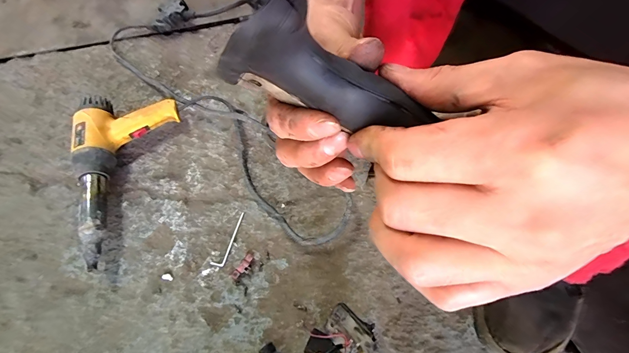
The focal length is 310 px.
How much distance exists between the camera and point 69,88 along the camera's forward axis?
60.2cm

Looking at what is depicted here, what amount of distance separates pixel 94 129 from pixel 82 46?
336 mm

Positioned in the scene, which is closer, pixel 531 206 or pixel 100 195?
pixel 531 206

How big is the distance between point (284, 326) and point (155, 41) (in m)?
0.655

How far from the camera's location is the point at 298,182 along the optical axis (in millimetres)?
500

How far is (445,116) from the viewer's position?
0.495 ft

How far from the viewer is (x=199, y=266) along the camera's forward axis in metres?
0.434

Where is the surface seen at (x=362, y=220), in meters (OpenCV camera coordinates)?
(0.074, 0.069, 0.472)

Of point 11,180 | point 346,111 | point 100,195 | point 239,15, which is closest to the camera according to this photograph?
point 346,111

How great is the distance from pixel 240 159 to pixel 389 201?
1.351 ft

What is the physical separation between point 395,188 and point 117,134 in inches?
20.48

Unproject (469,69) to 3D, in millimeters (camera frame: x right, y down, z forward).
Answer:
(74, -51, 146)

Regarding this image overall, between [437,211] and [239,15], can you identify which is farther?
[239,15]

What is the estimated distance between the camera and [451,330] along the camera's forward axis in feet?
1.317

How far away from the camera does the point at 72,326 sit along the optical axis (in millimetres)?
394

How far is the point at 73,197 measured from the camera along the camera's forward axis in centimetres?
48.4

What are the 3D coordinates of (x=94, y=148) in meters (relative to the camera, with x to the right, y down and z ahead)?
(-0.335, -0.043, 0.466)

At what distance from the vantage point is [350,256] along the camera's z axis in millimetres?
443

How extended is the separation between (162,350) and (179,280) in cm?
8.5

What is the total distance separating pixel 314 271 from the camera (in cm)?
43.3

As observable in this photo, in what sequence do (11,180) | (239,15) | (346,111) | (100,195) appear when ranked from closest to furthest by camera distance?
(346,111) → (100,195) → (11,180) → (239,15)

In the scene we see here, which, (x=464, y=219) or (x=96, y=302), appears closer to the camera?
(x=464, y=219)

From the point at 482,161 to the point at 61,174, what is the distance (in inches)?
24.44
